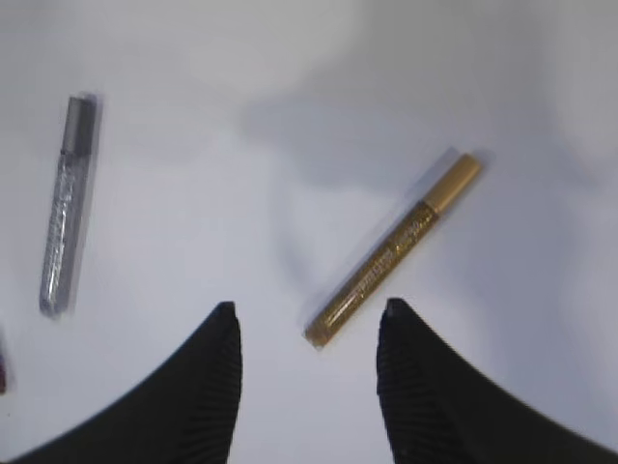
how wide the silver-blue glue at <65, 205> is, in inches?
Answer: Maybe 0.6 inches.
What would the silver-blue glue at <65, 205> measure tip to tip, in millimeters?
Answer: I'd put the silver-blue glue at <65, 205> at 131 millimeters.
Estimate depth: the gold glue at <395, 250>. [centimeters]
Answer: 24.8 centimeters or so.
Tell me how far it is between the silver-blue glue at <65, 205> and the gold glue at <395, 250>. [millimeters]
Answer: roughly 192 millimeters
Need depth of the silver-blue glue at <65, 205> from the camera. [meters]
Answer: Around 0.279 meters.
